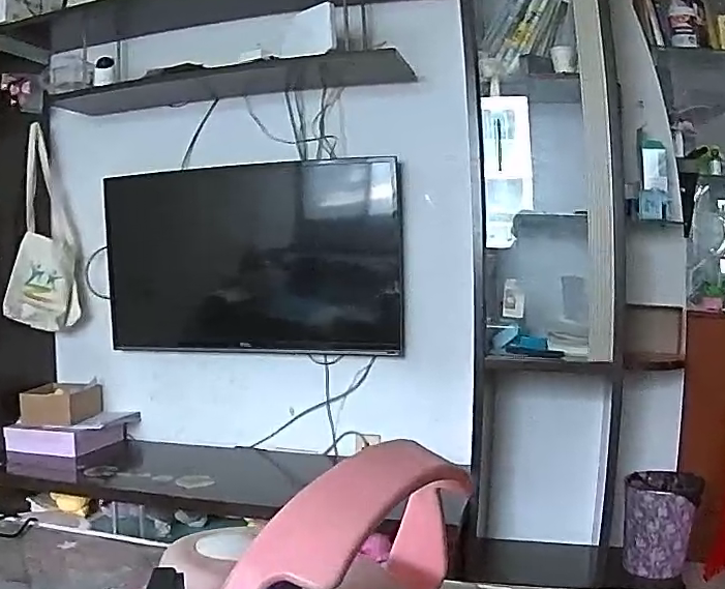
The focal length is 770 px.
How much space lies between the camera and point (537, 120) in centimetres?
219.0

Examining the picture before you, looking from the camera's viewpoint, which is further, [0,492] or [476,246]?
[0,492]

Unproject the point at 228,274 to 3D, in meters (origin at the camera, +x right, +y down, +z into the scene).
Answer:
(-0.458, -0.070, 2.627)

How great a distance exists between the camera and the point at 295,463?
255.6cm

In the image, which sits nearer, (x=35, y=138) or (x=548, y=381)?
(x=548, y=381)

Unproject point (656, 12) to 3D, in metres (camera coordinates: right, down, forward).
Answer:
(1.008, -0.954, 2.353)

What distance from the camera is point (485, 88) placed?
7.122 ft

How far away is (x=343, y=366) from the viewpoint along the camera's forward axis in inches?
102.91

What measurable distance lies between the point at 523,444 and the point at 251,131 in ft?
4.559

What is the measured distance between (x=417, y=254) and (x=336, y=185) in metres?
0.343

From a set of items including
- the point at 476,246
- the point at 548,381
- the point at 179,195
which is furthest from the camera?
the point at 179,195

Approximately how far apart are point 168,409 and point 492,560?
130.4 centimetres

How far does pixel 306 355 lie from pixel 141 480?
2.284 feet

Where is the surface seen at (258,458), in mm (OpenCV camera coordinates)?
(-359, 566, 2630)

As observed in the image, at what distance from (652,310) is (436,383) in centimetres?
74.8

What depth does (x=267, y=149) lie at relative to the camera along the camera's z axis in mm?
2640

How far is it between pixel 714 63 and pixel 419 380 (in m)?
1.532

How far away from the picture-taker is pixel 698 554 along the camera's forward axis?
2.238m

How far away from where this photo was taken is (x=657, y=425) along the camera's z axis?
7.582ft

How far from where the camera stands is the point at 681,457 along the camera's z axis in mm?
2284

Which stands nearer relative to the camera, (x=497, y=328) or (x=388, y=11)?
(x=497, y=328)

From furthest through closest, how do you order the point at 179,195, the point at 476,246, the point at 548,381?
the point at 179,195 > the point at 548,381 > the point at 476,246

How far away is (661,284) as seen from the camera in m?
2.298
